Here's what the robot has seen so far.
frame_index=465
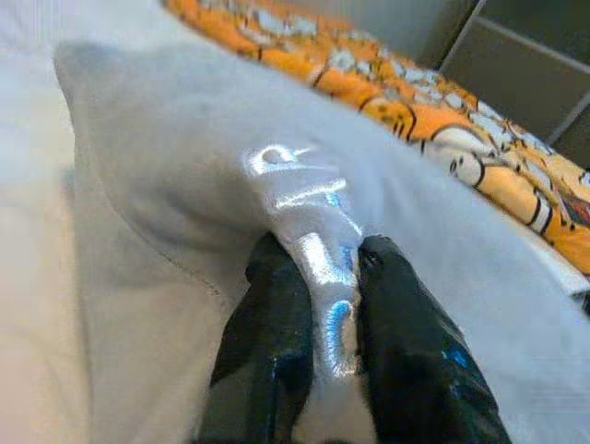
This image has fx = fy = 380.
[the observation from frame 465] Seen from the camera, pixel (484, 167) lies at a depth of 62.6 cm.
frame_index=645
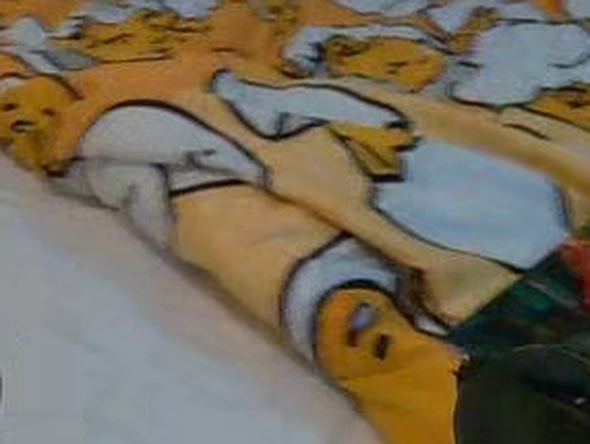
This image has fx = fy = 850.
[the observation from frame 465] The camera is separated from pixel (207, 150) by 10.6 cm.
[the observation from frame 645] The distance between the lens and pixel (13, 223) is 53.7 cm.
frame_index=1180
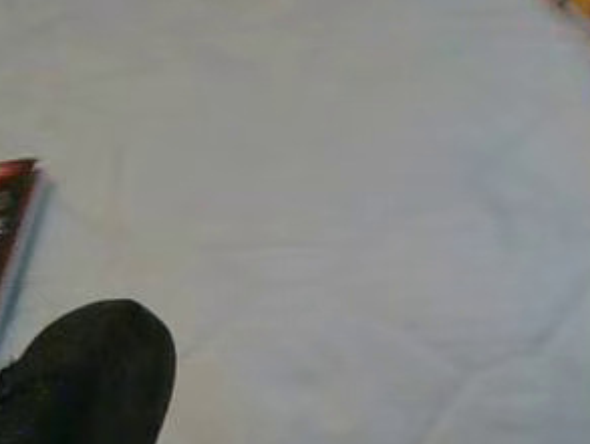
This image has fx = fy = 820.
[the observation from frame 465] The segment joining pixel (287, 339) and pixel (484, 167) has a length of 65.7 cm.
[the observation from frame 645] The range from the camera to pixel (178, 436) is 38.3 cm.
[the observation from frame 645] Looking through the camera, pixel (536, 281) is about 45.7 cm away.
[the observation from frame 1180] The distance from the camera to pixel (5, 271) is 47.7 cm.
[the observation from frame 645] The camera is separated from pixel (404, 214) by 47.7 cm.
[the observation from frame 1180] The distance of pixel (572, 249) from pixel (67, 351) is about 37.7 cm.
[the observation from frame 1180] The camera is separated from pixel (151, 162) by 56.1 cm.
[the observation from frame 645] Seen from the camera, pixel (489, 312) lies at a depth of 42.7 cm.
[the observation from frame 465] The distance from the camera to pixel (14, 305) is 23.2 cm.
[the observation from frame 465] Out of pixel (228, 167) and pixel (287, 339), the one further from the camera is pixel (228, 167).
